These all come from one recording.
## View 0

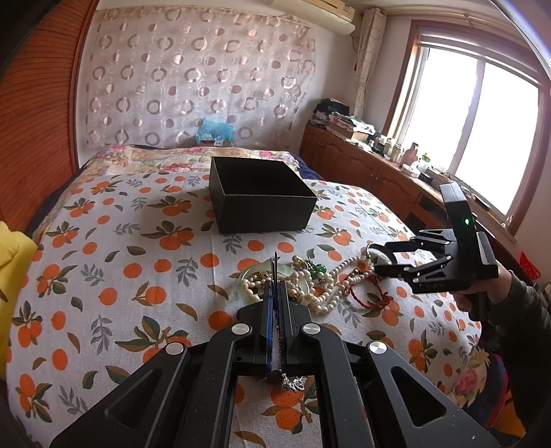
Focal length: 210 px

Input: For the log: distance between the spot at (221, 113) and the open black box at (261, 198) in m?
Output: 1.99 m
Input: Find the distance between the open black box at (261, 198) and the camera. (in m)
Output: 0.25 m
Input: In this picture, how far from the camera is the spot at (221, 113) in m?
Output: 1.79 m
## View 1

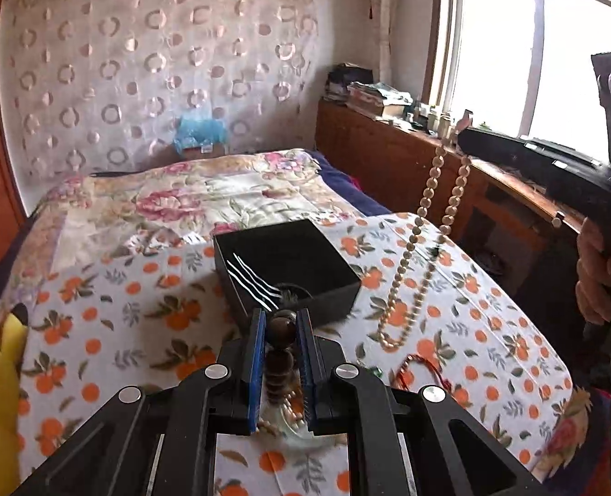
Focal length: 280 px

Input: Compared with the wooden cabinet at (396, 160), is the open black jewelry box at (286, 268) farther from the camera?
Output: no
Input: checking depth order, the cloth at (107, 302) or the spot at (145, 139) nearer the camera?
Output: the cloth at (107, 302)
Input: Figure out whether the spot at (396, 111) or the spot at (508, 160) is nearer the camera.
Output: the spot at (508, 160)
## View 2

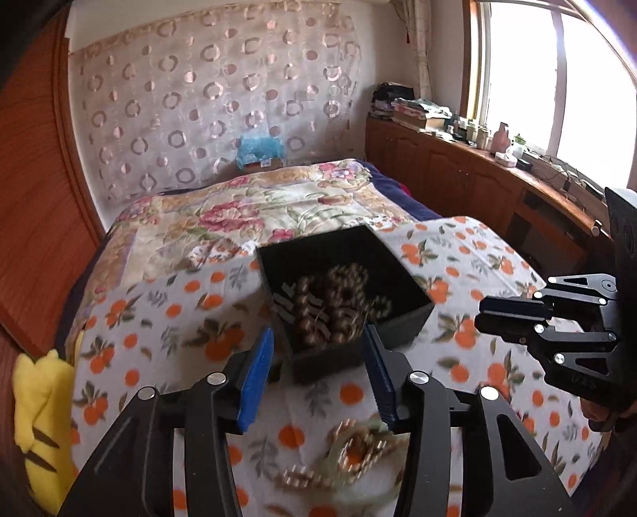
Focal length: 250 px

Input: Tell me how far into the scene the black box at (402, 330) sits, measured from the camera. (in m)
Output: 0.19 m
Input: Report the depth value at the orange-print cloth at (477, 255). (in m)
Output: 0.33 m
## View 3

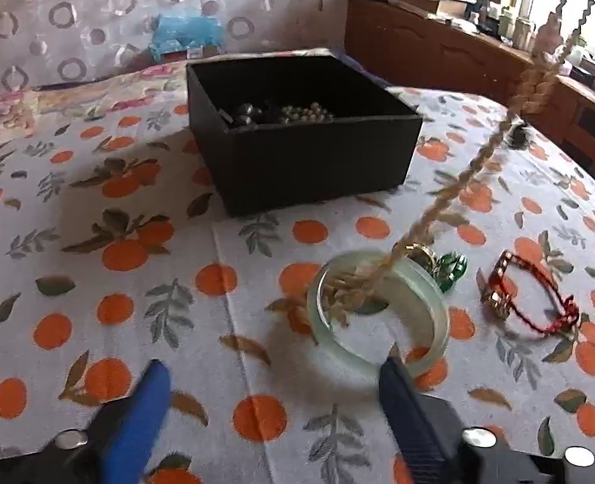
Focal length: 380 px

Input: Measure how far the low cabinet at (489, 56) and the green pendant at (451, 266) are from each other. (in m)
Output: 1.49 m
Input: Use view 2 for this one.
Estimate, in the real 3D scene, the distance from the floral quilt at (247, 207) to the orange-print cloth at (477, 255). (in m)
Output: 0.94 m
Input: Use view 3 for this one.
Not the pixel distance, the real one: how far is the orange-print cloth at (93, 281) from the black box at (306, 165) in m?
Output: 0.13 m
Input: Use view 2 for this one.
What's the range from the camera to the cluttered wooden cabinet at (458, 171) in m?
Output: 1.24 m
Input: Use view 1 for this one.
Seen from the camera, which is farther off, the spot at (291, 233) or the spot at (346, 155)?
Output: the spot at (346, 155)
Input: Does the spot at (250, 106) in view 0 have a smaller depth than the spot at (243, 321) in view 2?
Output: no
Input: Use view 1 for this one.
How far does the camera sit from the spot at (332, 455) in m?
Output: 0.19 m
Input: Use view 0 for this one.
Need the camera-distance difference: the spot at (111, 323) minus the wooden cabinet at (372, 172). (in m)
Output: -1.33 m
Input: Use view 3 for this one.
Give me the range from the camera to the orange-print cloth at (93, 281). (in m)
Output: 0.17 m
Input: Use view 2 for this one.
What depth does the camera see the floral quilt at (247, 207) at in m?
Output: 1.03 m
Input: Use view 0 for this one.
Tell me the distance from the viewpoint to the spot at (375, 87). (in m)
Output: 1.64 m
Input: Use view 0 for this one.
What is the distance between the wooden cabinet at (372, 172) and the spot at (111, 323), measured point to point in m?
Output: 1.69 m
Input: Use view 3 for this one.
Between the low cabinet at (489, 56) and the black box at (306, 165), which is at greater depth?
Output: the low cabinet
